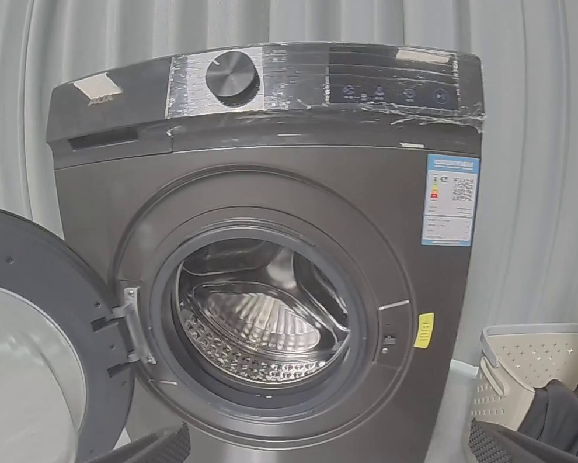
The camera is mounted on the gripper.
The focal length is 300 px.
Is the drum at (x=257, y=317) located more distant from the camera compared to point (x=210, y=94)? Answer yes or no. yes
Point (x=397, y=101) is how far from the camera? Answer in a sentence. It's roughly 31.6 cm from the lens.
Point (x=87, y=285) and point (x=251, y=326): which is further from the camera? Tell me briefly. Looks like point (x=251, y=326).
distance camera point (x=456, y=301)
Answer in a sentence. It's roughly 35.9 cm from the lens.
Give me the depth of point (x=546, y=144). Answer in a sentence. Its depth is about 78.2 cm.
